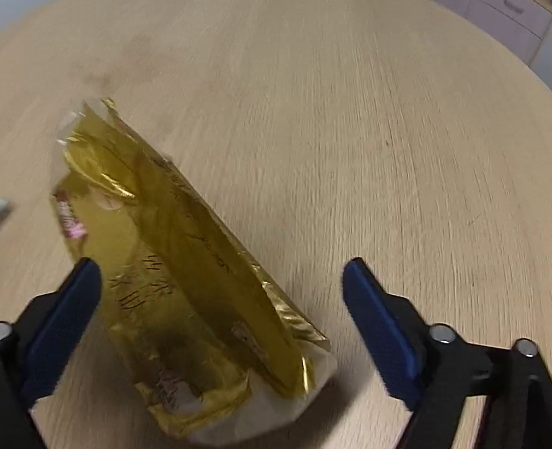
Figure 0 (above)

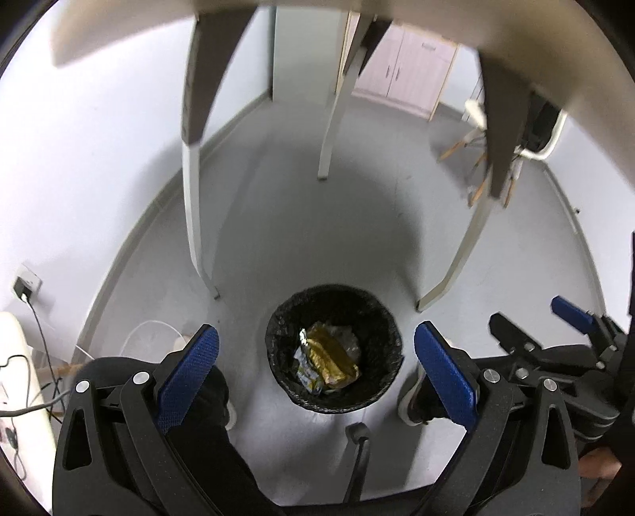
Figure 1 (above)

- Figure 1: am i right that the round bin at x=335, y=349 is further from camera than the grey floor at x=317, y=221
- No.
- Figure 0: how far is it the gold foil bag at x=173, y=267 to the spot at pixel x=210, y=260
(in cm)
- 3.7 cm
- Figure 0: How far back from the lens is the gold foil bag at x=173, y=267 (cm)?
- About 14.9 cm.
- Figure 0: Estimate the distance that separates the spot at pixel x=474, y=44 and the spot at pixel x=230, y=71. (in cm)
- About 35.5 cm apart.
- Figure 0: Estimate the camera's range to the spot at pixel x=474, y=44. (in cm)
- Somewhere near 36.0 cm.
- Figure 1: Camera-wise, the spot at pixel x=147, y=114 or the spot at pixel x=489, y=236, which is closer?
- Going with the spot at pixel x=147, y=114.
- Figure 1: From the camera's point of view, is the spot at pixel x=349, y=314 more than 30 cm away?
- Yes.
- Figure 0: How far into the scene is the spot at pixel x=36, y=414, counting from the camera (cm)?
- Depth: 12.2 cm.
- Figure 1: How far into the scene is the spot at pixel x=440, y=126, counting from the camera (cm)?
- 152.9 cm, roughly.
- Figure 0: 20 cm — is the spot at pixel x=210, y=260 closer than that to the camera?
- Yes.
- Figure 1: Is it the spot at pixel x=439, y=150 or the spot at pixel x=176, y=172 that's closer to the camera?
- The spot at pixel x=176, y=172, by the look of it.
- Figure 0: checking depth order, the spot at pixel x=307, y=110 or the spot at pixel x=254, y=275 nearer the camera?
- The spot at pixel x=254, y=275, by the look of it.
